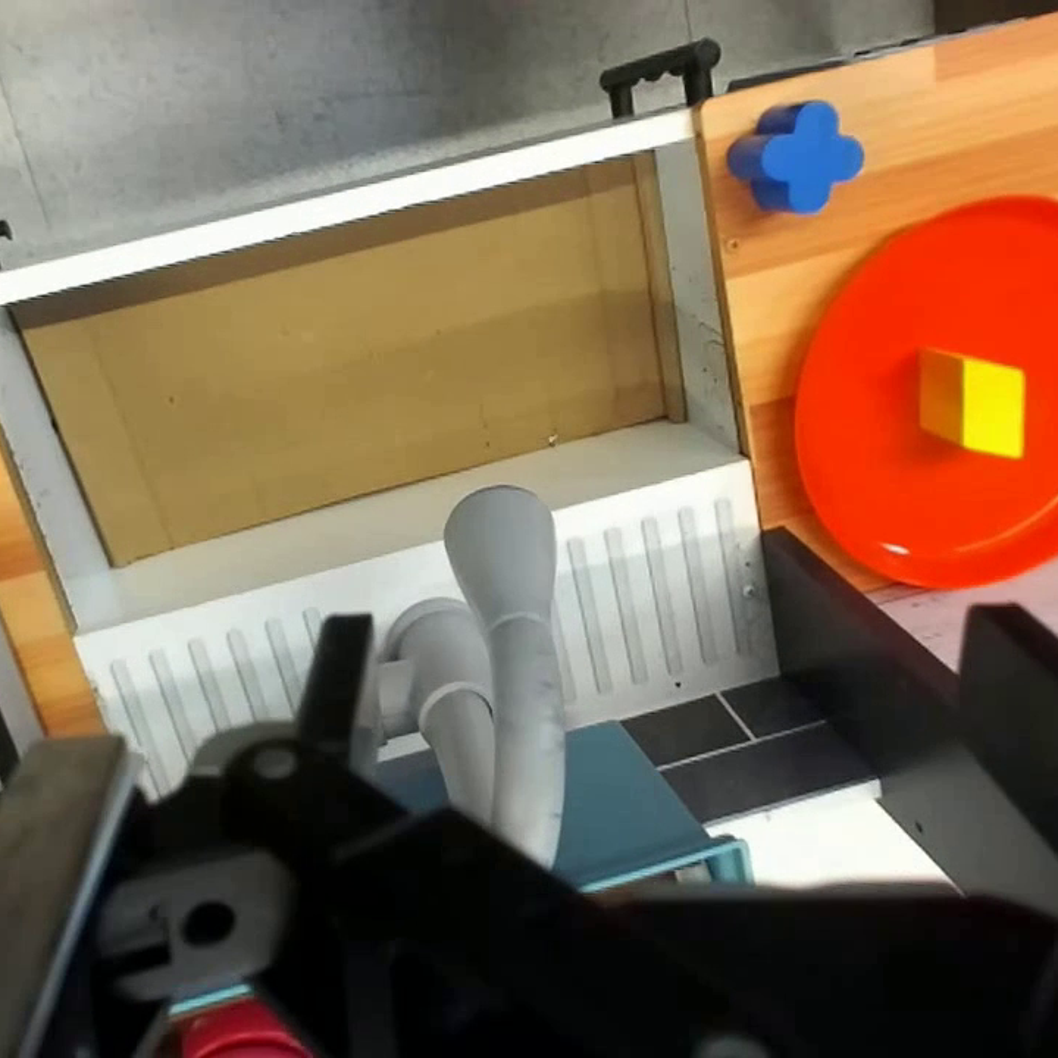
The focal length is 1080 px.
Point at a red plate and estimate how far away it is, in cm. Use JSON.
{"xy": [1008, 284], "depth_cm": 48.0}
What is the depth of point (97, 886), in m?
0.093
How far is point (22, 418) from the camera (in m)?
0.518
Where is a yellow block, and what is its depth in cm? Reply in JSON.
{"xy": [969, 387], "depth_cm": 45.5}
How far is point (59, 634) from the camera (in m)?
0.505
